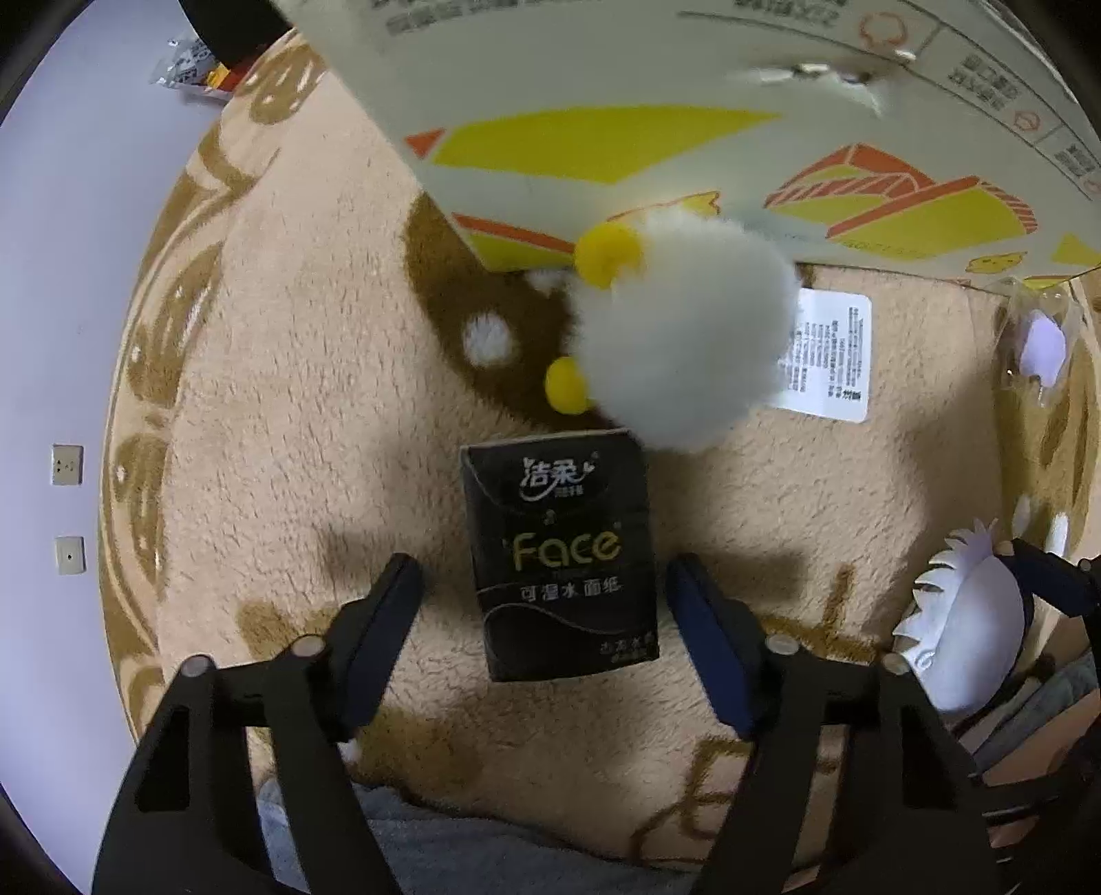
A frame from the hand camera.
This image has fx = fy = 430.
Query: For the box at (556, 511), is its width over 10 cm?
(A) Yes
(B) No
Result: B
Query: Please report the distance between the lens and the box at (556, 511).
(A) 32.5 cm
(B) 5.7 cm
(C) 10.2 cm
(D) 18.2 cm
Result: C
